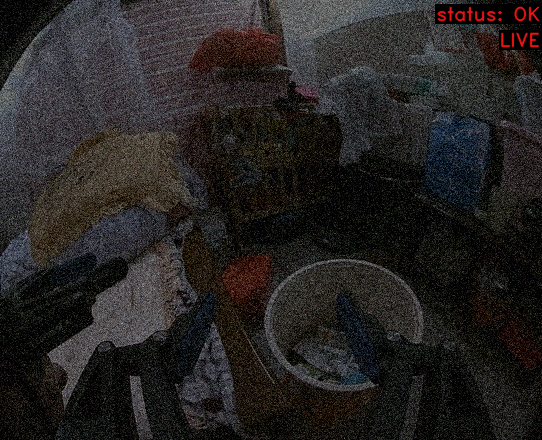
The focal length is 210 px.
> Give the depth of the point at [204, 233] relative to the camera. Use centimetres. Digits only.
115.6
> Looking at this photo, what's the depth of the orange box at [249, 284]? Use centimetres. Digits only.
87.5
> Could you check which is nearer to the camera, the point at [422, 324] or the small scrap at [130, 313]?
point at [422, 324]
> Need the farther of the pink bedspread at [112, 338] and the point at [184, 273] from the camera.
point at [184, 273]
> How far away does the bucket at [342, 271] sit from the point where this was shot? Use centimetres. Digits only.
41.0
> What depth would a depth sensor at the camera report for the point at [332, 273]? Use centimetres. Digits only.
41.4
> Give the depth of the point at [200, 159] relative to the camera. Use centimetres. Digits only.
143.0
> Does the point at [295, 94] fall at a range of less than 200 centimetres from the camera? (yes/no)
yes
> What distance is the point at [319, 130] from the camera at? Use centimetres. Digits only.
109.3
